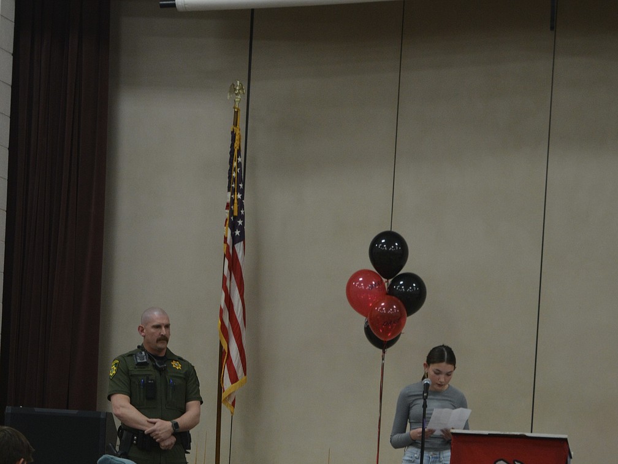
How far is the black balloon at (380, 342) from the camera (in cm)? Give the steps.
Endpoints: (363, 325), (399, 338)
Real span ≈ 28.6 cm
Span in pixels = sqrt((399 - 363)^2 + (338 - 325)^2) = 38 px
Focal length ≈ 2080 px
Depth = focal length * real span / span in pixels = 2080 * 28.6 / 38 = 1565.5 cm
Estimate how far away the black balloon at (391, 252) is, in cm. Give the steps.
Endpoints: (389, 230), (389, 279)
Real span ≈ 36.0 cm
Span in pixels = 279 - 230 = 49 px
Depth = focal length * real span / span in pixels = 2080 * 36.0 / 49 = 1528.2 cm
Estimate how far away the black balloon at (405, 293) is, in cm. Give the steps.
Endpoints: (395, 276), (422, 306)
Real span ≈ 29.6 cm
Span in pixels = sqrt((422 - 395)^2 + (306 - 276)^2) = 40 px
Depth = focal length * real span / span in pixels = 2080 * 29.6 / 40 = 1539.2 cm
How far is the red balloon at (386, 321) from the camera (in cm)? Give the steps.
Endpoints: (376, 300), (398, 335)
Real span ≈ 31.0 cm
Span in pixels = sqrt((398 - 376)^2 + (335 - 300)^2) = 41 px
Depth = focal length * real span / span in pixels = 2080 * 31.0 / 41 = 1572.7 cm
